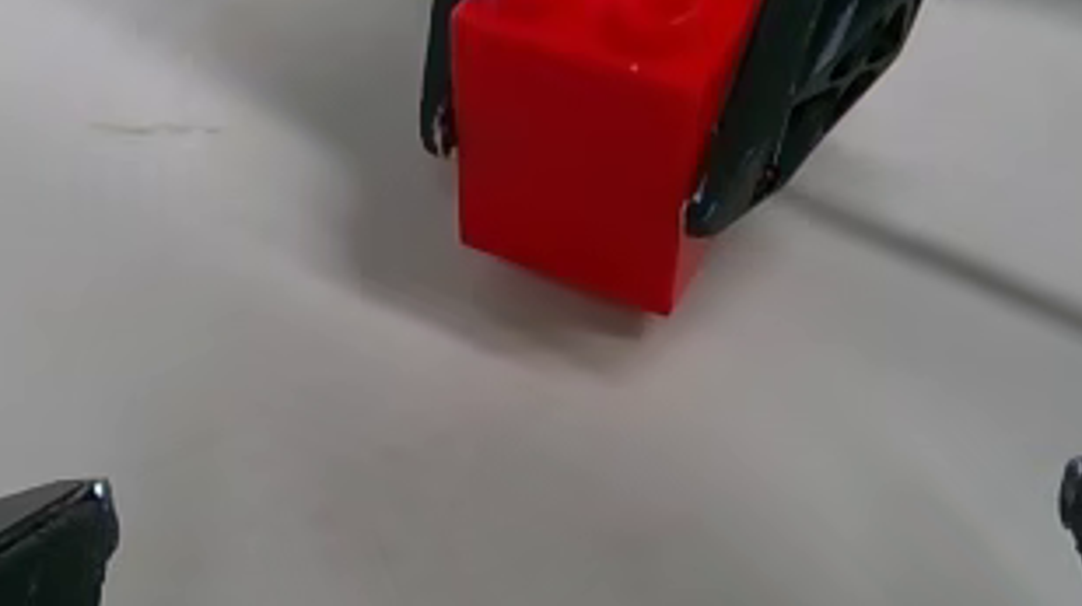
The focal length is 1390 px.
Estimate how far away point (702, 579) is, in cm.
15.4
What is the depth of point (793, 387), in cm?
17.8
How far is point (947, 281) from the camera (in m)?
0.196
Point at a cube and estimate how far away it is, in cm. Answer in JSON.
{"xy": [607, 78], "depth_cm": 15.6}
